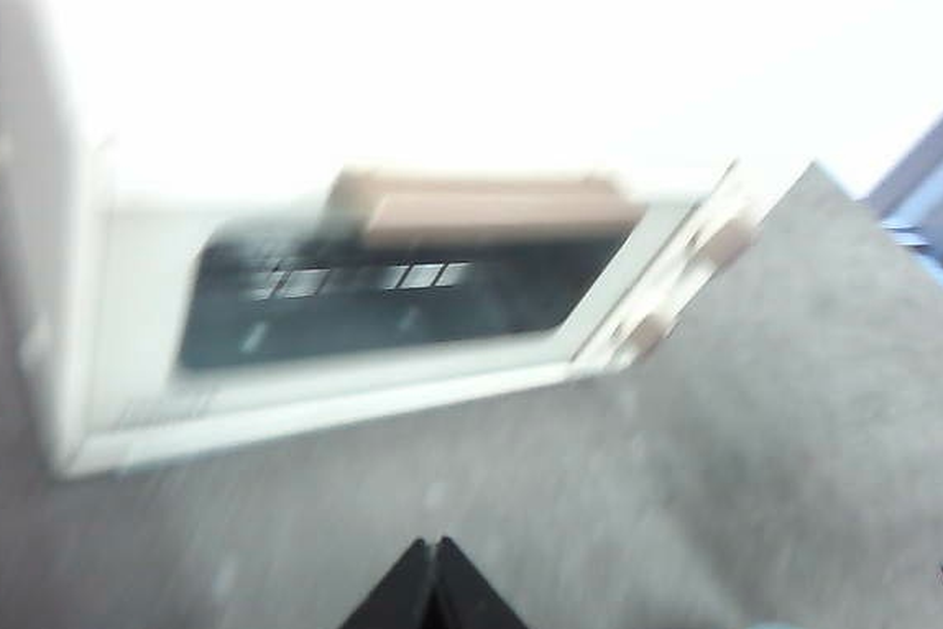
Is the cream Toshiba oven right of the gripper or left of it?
Left
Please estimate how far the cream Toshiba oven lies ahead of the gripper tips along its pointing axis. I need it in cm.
14.3 centimeters
